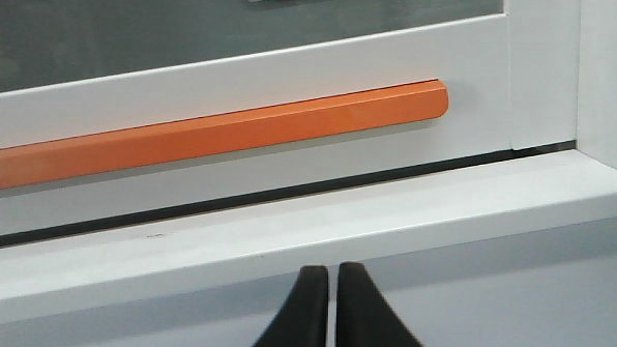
If I flick the orange bar sideways toward whichever left-or-right border of the image is closest, does it go right or left?
Answer:
left
If the image were rotated by four quarter turns, would the orange bar sit on the right or left?
Answer:
left
